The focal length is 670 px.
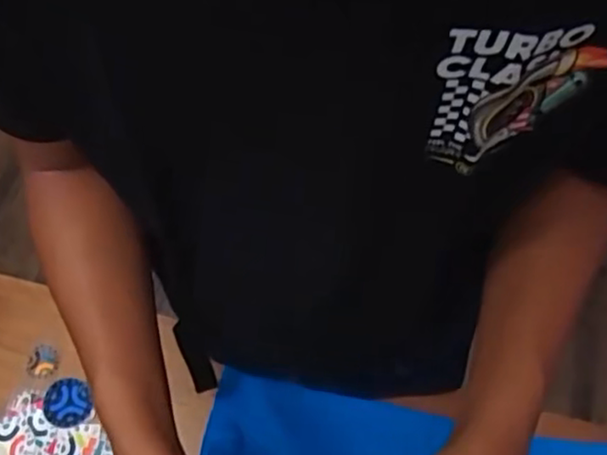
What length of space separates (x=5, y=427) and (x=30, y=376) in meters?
0.06

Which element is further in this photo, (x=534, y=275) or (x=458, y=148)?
(x=534, y=275)

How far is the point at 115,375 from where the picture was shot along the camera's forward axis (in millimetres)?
426

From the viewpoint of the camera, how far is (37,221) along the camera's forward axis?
1.532 ft

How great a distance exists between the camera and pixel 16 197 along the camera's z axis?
179.3 cm

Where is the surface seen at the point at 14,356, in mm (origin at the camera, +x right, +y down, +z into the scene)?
(-337, 151, 764)

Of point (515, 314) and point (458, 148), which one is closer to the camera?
point (458, 148)

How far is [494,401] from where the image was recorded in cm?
40.0

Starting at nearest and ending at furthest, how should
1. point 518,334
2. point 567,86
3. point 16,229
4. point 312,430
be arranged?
point 567,86
point 518,334
point 312,430
point 16,229

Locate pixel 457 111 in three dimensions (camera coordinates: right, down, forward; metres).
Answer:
(0.072, -0.054, 0.318)

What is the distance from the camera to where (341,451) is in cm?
71.3

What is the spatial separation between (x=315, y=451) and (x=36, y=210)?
0.41 metres

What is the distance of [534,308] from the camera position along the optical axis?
16.67 inches

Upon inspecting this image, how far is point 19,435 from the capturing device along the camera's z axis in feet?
2.35

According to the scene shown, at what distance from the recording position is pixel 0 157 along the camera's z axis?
6.023 feet

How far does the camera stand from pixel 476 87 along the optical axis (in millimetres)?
305

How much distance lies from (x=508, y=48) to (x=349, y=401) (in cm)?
52.5

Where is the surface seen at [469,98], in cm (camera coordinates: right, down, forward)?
(7.6, -5.9, 31.1)

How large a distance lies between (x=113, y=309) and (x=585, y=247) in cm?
30.8

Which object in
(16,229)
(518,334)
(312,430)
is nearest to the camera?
(518,334)

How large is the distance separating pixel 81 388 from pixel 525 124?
0.59m

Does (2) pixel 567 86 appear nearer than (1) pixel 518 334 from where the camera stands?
Yes

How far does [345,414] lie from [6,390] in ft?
1.26
